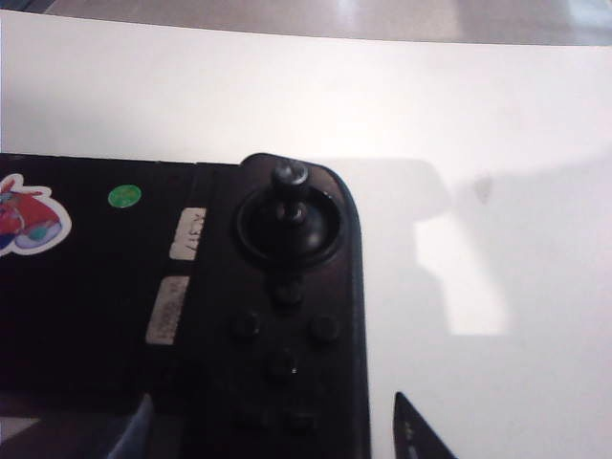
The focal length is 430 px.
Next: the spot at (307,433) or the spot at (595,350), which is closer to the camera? The spot at (307,433).
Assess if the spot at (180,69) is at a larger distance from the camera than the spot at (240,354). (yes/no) Yes.
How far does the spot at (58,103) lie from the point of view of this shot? 0.210 m.
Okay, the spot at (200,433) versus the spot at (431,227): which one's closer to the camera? The spot at (200,433).
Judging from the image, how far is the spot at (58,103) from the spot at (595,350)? 0.246 m.
